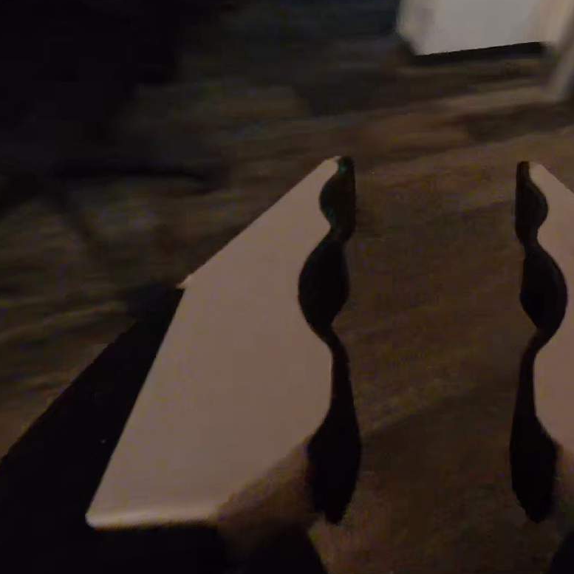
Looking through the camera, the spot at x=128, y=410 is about 8.4 centimeters away.
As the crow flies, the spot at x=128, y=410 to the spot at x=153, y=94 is 195.9 centimeters.
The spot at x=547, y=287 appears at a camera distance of 9.4 centimeters.
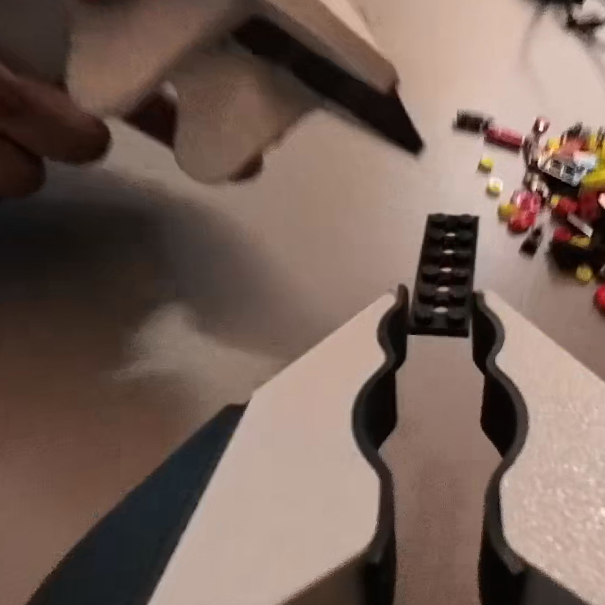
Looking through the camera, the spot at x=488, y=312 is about 11.5 centimeters away.
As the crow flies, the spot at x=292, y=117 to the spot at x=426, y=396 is 10.3 centimeters.
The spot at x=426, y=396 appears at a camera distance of 20.3 centimeters.
